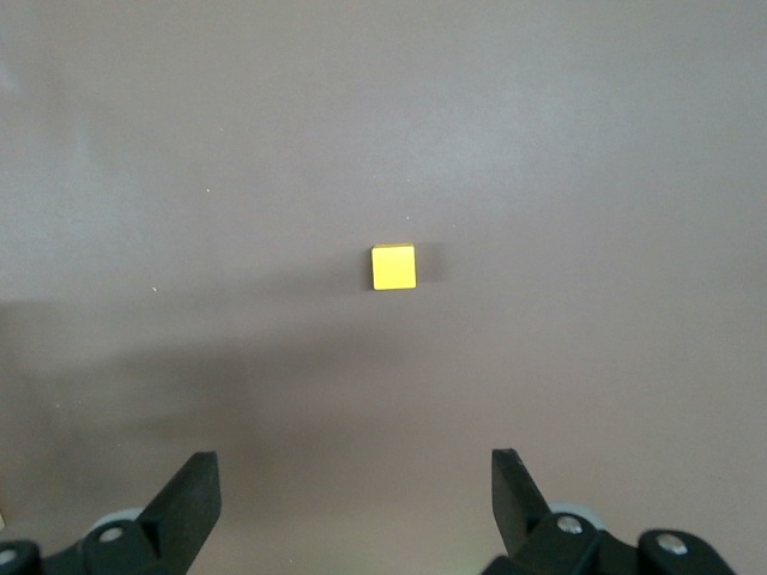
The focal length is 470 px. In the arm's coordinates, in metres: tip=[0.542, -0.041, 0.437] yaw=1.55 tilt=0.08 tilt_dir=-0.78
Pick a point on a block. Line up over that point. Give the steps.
Block: at (392, 258)
Going straight down, the gripper lands at: (392, 282)
Error right in the image ≈ 0.001 m
Error up in the image ≈ 0.029 m
Image right, in the arm's axes = (cos(yaw), sin(yaw)) = (cos(1.55), sin(1.55)) = (0.021, 1.000)
Image up, in the arm's axes = (-sin(yaw), cos(yaw)) = (-1.000, 0.021)
Move = error right × image right + error up × image up = 0.001 × (0.021, 1.000) + 0.029 × (-1.000, 0.021) = (-0.029, 0.002) m
Goal = tip + move = (0.542, -0.041) + (-0.029, 0.002) = (0.513, -0.039) m
Length of the move = √((-0.029)² + 0.002²) = 0.029 m
Lined up already (within 0.02 m)? 0.029 ≥ 0.02, so no
